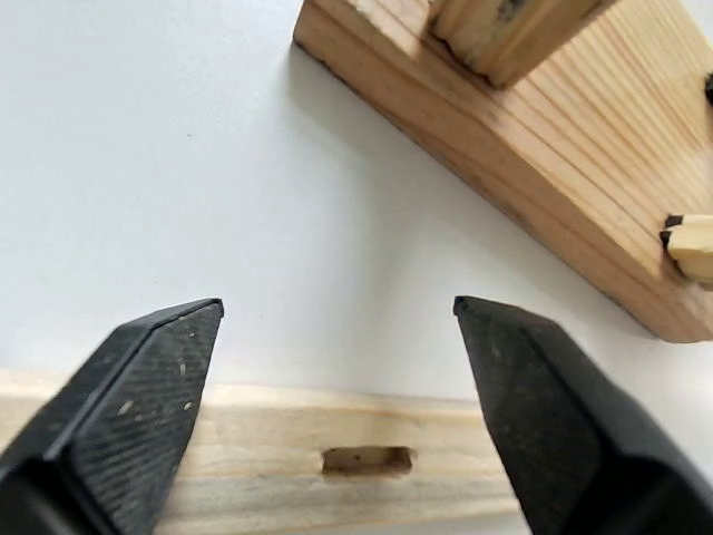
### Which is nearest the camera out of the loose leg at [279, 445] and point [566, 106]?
the loose leg at [279, 445]

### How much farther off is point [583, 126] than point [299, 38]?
roughly 2.1 centimetres

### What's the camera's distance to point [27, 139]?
roughly 9.2 centimetres

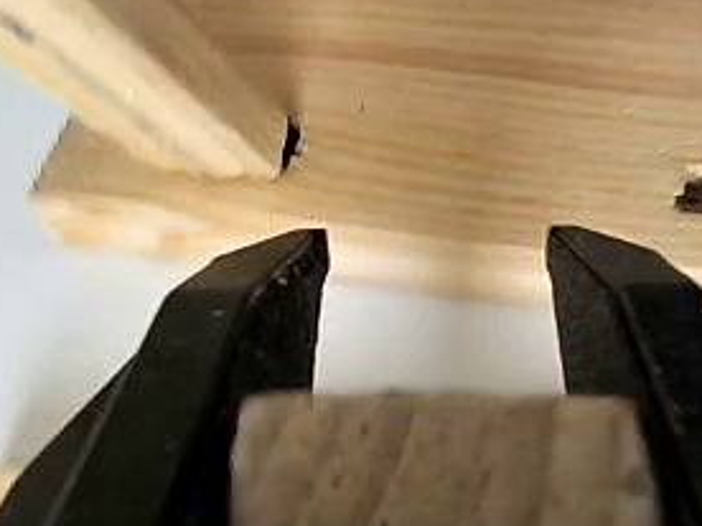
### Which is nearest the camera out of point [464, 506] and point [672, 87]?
point [464, 506]

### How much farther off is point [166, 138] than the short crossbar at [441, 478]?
roughly 10.8 centimetres

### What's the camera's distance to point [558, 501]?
roughly 6.1 centimetres

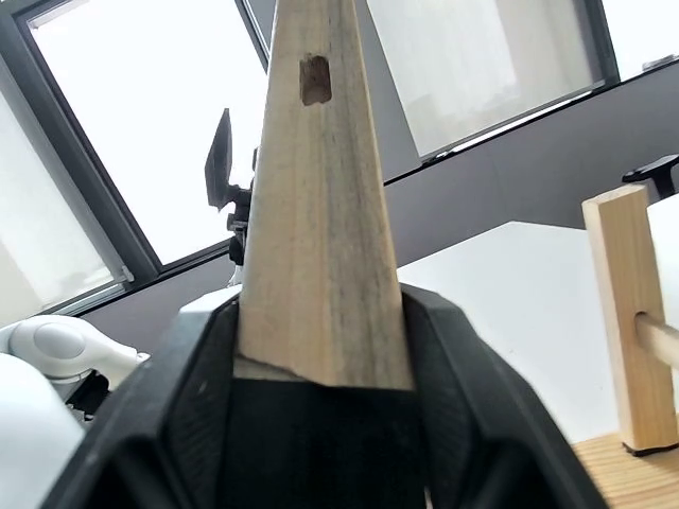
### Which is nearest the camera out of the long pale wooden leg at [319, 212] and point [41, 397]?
the long pale wooden leg at [319, 212]

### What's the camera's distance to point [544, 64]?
roughly 149.9 centimetres

